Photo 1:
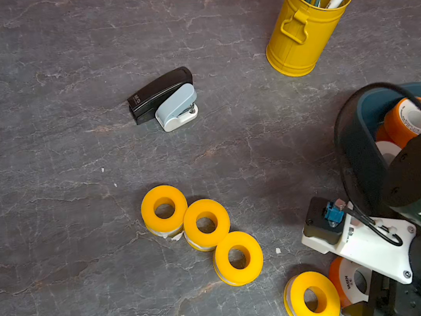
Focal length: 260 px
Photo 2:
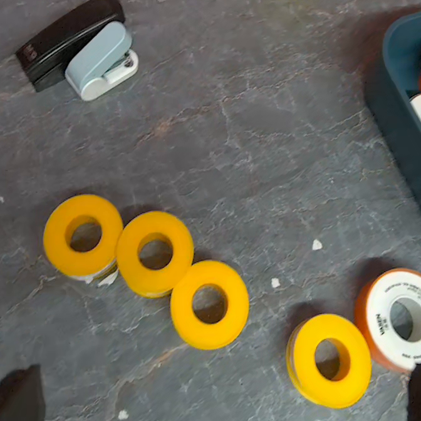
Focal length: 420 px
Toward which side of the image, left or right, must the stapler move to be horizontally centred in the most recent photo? right
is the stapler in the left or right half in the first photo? left
